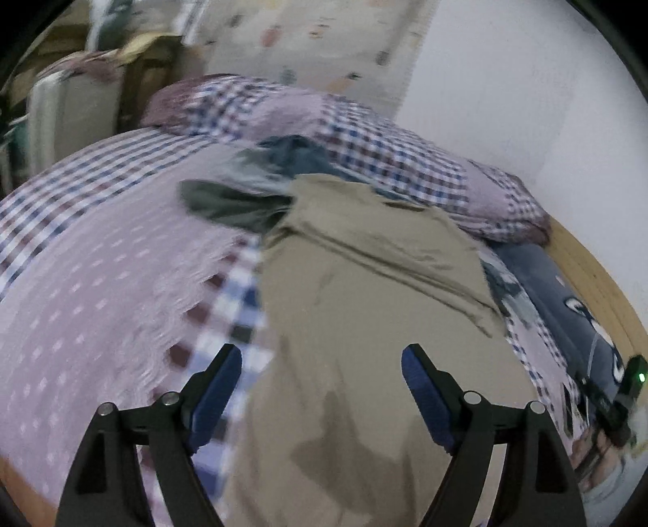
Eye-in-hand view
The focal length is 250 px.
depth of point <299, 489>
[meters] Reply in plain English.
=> The z-distance from the camera to point <299, 489> is 0.144 m.
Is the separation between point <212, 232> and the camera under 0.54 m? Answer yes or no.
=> Yes.
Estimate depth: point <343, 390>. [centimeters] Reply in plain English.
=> Seen from the camera, point <343, 390> lies at a depth of 21.7 cm.
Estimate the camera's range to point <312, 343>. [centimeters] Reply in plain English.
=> The estimated depth of point <312, 343> from the camera is 24.2 cm.
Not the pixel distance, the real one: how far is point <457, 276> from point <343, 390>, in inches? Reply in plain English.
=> A straight line from point <457, 276> to point <343, 390> would be 15.4 in long.
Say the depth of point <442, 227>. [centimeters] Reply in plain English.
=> The estimated depth of point <442, 227> from the camera is 57.0 cm.
